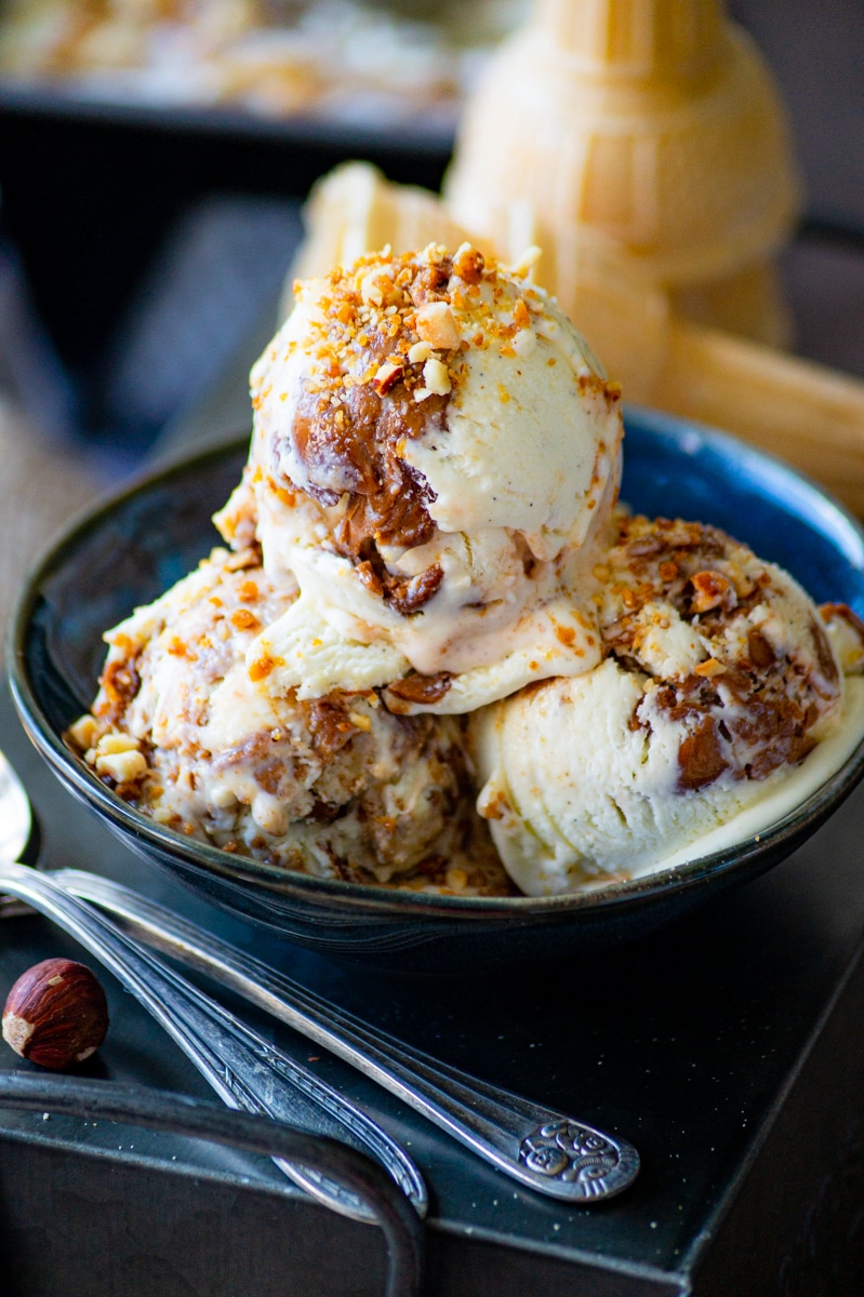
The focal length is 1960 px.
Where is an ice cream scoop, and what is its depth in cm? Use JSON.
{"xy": [427, 485], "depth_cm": 31.5}
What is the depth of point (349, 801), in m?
0.33
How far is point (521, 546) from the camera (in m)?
0.32
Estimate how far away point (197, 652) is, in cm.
33.4
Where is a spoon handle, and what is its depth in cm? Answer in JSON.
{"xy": [394, 1061], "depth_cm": 31.6}
